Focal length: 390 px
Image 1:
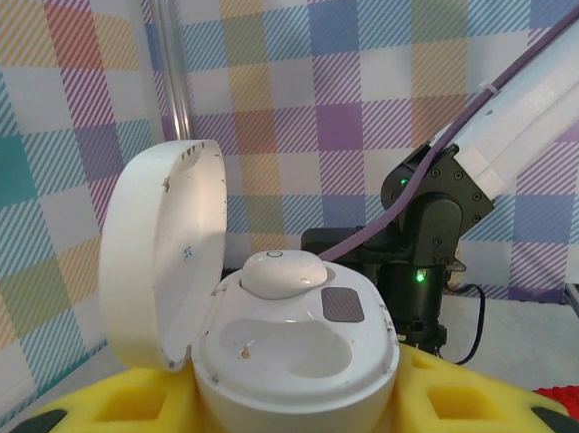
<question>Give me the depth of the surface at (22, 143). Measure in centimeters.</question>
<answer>about 53.7cm</answer>
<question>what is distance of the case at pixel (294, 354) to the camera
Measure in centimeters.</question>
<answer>about 7.3cm</answer>
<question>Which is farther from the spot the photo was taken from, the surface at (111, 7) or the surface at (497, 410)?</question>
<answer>the surface at (111, 7)</answer>
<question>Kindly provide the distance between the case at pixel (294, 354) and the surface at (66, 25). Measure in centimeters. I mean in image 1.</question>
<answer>about 70.0cm</answer>
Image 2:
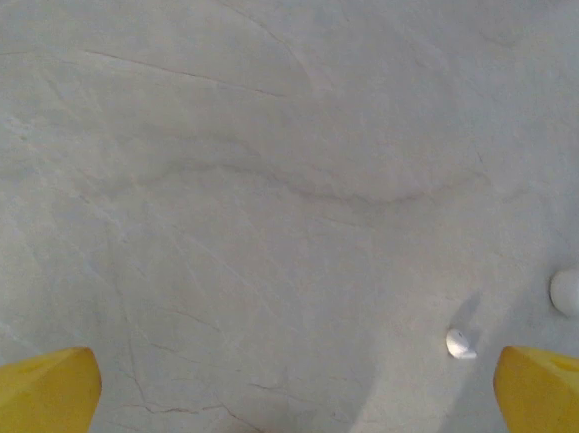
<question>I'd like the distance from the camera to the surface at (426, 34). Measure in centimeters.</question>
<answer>about 28.9cm</answer>
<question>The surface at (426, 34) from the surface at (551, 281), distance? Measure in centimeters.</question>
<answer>about 24.2cm</answer>
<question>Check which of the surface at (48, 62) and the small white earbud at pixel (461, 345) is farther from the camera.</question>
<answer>the small white earbud at pixel (461, 345)</answer>
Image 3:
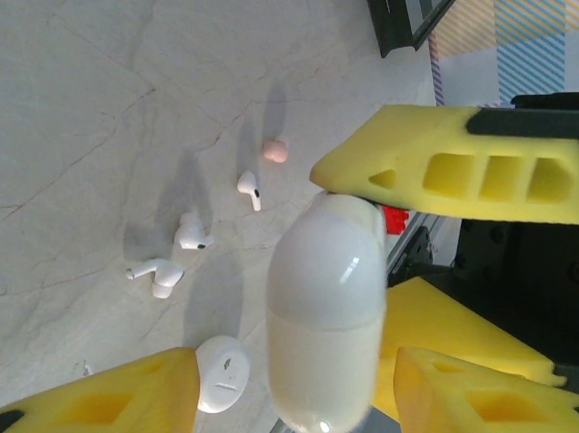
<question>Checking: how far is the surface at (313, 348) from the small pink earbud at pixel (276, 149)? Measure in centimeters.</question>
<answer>about 24.4cm</answer>
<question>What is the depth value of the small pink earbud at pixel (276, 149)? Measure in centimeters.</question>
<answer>about 30.2cm</answer>
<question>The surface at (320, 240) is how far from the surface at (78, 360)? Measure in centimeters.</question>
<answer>about 18.7cm</answer>
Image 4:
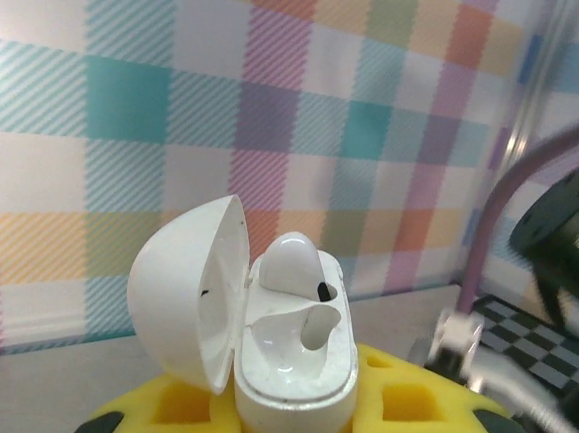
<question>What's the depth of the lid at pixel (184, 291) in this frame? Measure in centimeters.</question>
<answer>about 5.6cm</answer>
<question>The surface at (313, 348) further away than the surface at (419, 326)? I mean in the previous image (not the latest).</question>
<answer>no</answer>
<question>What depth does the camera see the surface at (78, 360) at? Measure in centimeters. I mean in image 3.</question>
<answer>about 20.2cm</answer>
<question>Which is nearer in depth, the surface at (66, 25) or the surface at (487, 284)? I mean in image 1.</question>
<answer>the surface at (66, 25)</answer>
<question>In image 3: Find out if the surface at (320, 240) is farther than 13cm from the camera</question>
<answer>no</answer>
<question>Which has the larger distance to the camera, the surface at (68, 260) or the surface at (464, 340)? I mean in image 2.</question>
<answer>the surface at (464, 340)</answer>
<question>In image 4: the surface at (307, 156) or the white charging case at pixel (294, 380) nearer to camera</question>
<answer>the white charging case at pixel (294, 380)</answer>
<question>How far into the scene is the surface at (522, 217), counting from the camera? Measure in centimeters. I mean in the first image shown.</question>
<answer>about 68.1cm</answer>
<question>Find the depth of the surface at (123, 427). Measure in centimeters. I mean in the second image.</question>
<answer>about 16.7cm</answer>
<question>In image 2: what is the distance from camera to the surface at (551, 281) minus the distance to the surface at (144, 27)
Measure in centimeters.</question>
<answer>about 15.9cm</answer>
